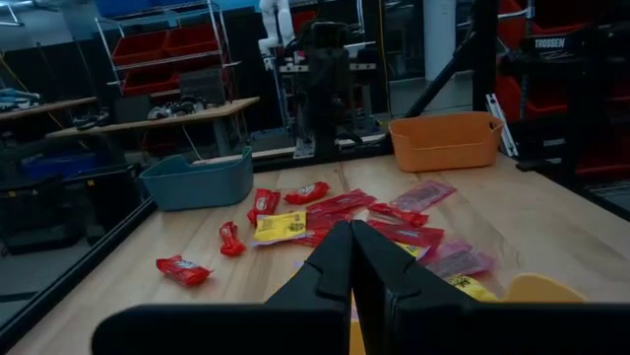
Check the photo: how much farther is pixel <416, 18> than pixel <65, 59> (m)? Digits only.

0.55

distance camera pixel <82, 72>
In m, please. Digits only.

3.52

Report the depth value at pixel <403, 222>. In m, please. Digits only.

0.46

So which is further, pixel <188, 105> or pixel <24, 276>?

pixel <188, 105>

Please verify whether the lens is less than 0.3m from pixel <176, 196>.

No.

